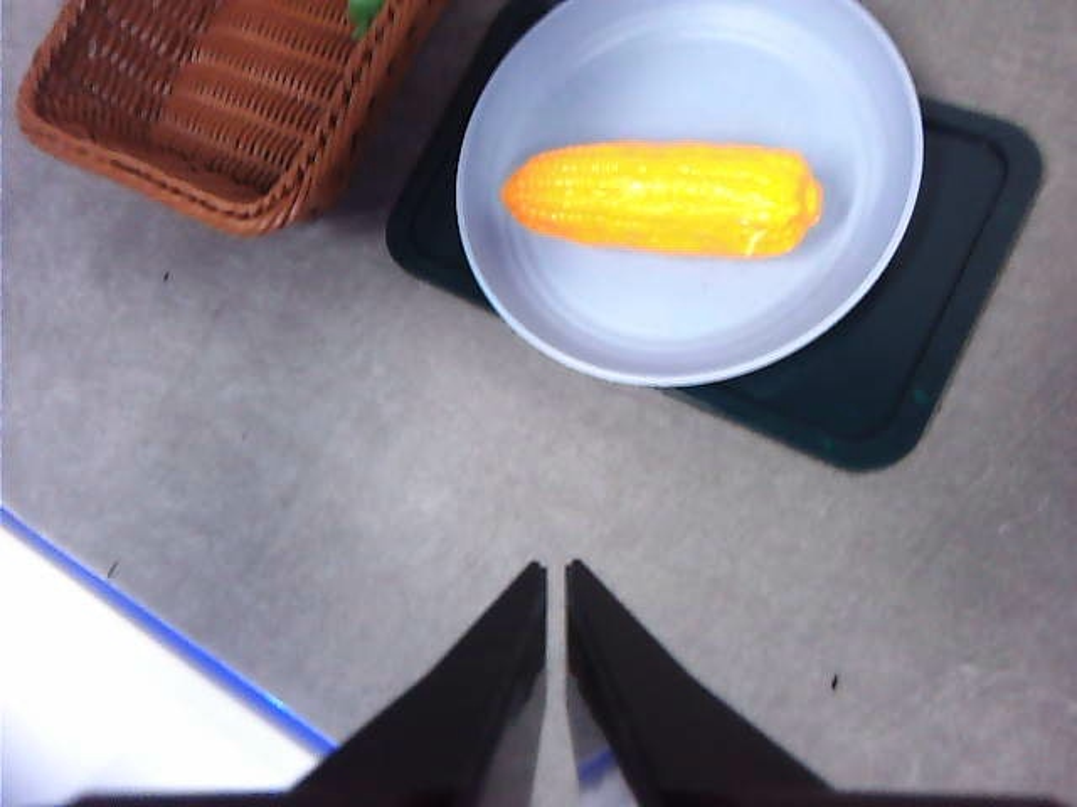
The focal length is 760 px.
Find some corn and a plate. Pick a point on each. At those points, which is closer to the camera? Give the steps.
Corn: pixel (665, 199), depth ≈ 30.8 cm
Plate: pixel (556, 101), depth ≈ 36.9 cm
Compare the depths: 30.8 < 36.9
Answer: corn
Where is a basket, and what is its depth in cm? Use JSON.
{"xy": [202, 101], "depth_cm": 43.1}
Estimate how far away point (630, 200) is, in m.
0.314
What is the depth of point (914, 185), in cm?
30.2
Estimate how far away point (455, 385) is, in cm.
36.4
